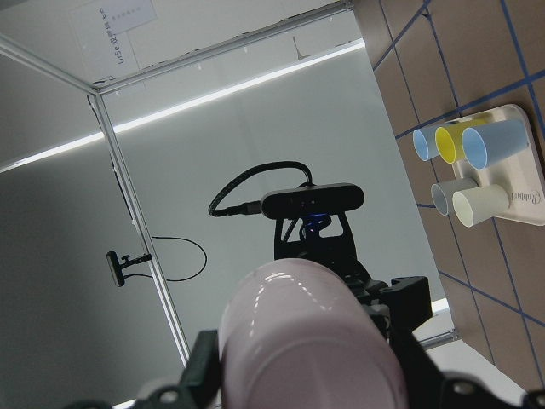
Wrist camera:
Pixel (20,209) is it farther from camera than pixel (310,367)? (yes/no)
yes
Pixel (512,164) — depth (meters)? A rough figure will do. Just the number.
0.7
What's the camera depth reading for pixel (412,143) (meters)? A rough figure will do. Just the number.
1.2
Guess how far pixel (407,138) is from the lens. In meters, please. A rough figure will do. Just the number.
1.2
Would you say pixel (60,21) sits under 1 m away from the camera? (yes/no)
no
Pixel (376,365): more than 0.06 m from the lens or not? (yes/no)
yes
